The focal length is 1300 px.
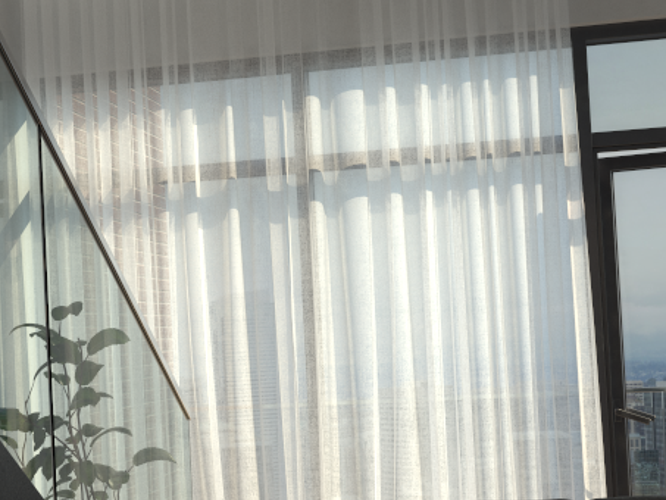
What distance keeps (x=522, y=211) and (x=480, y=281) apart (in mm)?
335

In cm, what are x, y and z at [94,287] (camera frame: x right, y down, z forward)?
(-58, 9, 319)

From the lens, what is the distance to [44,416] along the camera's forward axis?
283 centimetres

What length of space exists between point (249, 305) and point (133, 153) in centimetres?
82

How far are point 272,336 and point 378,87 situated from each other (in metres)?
1.11

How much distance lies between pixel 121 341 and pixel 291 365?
1.99 meters

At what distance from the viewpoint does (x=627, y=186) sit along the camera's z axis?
559 cm

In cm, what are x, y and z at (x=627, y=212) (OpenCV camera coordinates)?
(125, -16, 559)

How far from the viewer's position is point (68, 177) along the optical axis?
305 cm

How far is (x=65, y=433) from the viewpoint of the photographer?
2936 mm

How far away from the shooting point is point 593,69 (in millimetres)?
5477

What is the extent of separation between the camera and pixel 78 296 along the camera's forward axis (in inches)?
121

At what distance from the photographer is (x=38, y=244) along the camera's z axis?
287 centimetres

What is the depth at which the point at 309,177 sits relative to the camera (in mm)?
5479

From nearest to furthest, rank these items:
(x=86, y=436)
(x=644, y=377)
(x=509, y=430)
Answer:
1. (x=86, y=436)
2. (x=509, y=430)
3. (x=644, y=377)

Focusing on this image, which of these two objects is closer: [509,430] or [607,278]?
[509,430]

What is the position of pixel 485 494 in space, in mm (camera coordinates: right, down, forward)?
(619, 992, 5250)

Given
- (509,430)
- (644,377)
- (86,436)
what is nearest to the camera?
(86,436)

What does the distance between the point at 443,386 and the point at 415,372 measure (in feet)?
0.41

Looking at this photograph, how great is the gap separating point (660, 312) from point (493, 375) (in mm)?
866

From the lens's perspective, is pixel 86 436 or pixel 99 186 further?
pixel 99 186

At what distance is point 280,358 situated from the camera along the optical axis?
5.30 m

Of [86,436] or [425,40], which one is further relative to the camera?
[425,40]
